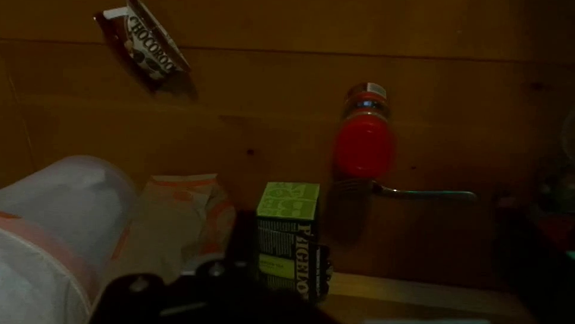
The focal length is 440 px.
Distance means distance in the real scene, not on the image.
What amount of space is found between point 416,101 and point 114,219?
1.289 feet

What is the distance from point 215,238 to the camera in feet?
1.659

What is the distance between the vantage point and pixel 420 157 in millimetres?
524

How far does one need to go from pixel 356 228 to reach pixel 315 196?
0.322ft

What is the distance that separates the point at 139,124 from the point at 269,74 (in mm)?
191

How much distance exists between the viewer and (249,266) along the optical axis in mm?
132

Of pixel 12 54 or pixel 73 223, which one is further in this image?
pixel 12 54

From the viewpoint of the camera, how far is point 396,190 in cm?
54.8

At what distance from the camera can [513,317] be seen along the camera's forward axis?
55.2 cm

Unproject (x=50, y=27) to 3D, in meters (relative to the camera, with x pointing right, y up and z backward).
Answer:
(-0.285, 0.162, -0.531)

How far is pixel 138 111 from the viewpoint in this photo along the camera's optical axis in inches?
22.18

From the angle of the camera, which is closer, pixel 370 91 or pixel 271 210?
pixel 370 91

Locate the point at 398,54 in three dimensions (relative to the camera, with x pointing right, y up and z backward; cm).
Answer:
(12.0, 11.7, -47.3)

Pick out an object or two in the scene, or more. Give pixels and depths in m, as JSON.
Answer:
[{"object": "tea box", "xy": [288, 238], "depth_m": 0.501}, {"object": "fork", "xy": [427, 195], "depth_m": 0.542}, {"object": "wrapper", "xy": [146, 42], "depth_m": 0.475}, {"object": "lid", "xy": [366, 147], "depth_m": 0.374}, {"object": "bottle", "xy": [367, 98], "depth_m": 0.424}]

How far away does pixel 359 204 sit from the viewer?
57.0 centimetres

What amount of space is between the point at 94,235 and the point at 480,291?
502 millimetres

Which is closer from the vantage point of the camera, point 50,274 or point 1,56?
point 50,274

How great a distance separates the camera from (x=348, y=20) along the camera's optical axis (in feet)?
1.531
